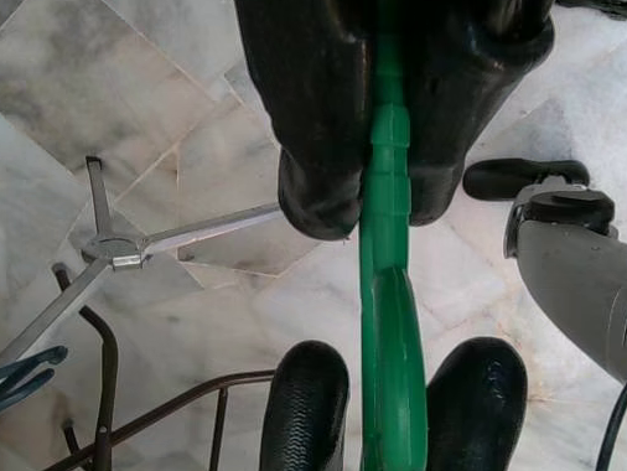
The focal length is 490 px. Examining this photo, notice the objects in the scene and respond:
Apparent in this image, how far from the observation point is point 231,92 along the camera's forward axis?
0.812 meters

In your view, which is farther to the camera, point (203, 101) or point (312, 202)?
point (203, 101)

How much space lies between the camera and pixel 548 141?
28.22 inches

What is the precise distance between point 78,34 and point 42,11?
0.223ft

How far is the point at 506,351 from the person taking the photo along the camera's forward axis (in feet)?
0.289

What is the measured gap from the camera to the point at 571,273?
0.309 metres

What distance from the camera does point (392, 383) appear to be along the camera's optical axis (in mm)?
64

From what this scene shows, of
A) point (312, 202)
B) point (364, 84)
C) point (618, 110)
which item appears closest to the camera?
point (364, 84)

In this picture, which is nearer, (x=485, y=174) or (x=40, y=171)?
(x=485, y=174)

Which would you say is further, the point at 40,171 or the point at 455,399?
the point at 40,171

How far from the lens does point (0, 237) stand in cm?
103.2

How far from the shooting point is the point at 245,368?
1014 millimetres

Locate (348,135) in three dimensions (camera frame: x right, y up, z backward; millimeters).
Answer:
(5, 14, -67)

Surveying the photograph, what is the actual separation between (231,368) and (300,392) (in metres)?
0.978

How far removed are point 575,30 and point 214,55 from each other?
53.5 cm

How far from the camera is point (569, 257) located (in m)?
0.319

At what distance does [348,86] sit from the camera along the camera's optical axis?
0.061 metres

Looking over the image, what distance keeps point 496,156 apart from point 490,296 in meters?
0.244

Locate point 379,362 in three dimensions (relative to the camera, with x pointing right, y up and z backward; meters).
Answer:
(0.009, -0.018, -0.069)

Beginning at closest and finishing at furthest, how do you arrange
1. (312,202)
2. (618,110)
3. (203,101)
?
(312,202), (618,110), (203,101)

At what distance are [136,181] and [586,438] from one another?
0.968m

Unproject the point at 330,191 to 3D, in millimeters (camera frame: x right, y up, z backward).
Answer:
(3, 7, -81)
